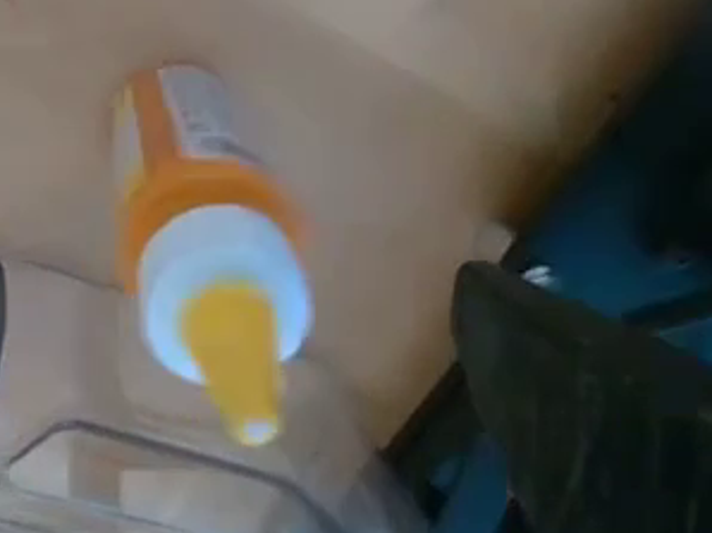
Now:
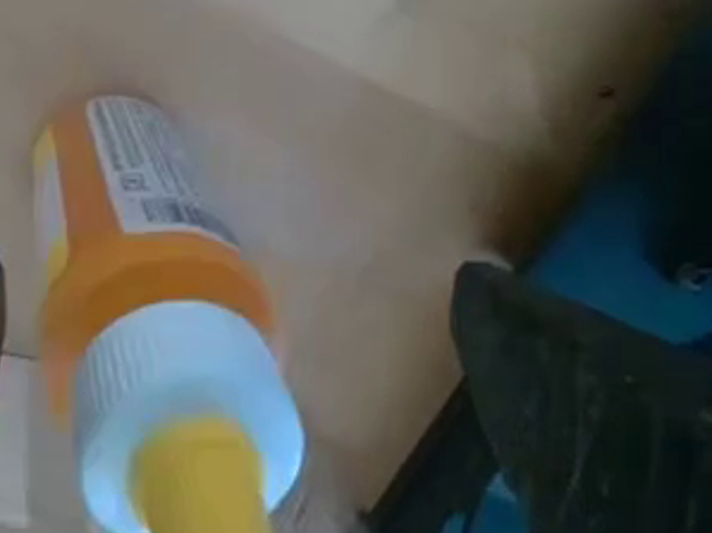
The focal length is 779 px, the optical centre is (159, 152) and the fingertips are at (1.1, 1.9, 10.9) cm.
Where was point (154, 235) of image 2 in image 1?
[208, 160]
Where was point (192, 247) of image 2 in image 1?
[237, 170]
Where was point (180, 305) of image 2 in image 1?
[224, 208]
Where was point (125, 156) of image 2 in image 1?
[190, 106]
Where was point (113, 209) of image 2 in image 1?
[178, 141]
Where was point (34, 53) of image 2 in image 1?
[119, 28]
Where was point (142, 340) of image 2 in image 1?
[192, 231]
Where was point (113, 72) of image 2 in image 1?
[183, 48]
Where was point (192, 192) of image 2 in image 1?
[240, 137]
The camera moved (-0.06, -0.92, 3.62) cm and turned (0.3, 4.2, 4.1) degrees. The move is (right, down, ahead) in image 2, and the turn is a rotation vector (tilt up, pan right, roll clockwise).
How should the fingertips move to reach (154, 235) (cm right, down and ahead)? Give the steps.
Same point in image 1: (208, 160)
Lens distortion: small
Corrected for the turn = (208, 160) rotated by (-0.3, -4.2, -4.1) degrees = (151, 163)
Shift in y = 163 - 235 = -72 px
Pixels from centre = 163 - 152 = 11 px
Depth = (focal length * move down - pixels from centre * move ahead) / shift = (779 * (-0.92) - 11 * 3.62) / (-72) = (-716.68 - 39.82) / (-72) = -756.5 / (-72) = 10.5 cm
Right of the camera = (x - centre x) * depth / focal length = (154 - 159) * 10.5 / 779 = -0.1 cm
Down from the camera = (y - centre y) * depth / focal length = (235 - 152) * 10.5 / 779 = 1.1 cm
From the fingertips = (right, down, depth) - fingertips = (-0.1, 1.1, 10.5) - (1.1, 1.9, 10.9) = (-1.2, -0.8, -0.4) cm
Is that point where the fingertips would close? yes
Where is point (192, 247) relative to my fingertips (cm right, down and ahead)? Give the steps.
Same point in image 1: (237, 170)
Lens distortion: small
Corrected for the turn = (237, 170) rotated by (-0.3, -4.2, -4.1) degrees = (181, 170)
Shift in y = 170 - 247 = -77 px
Pixels from centre = 170 - 152 = 18 px
Depth = (focal length * move down - pixels from centre * move ahead) / shift = (779 * (-0.92) - 18 * 3.62) / (-77) = (-716.68 - 65.16) / (-77) = -781.84 / (-77) = 10.2 cm
Right of the camera = (x - centre x) * depth / focal length = (192 - 159) * 10.2 / 779 = 0.4 cm
Down from the camera = (y - centre y) * depth / focal length = (247 - 152) * 10.2 / 779 = 1.2 cm
From the fingertips = (right, down, depth) - fingertips = (0.4, 1.2, 10.2) - (1.1, 1.9, 10.9) = (-0.7, -0.7, -0.7) cm
Is that point where the fingertips would close? yes
